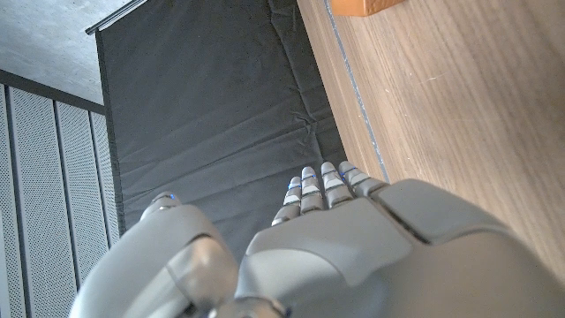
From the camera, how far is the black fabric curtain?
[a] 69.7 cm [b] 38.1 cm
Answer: [a] 69.7 cm
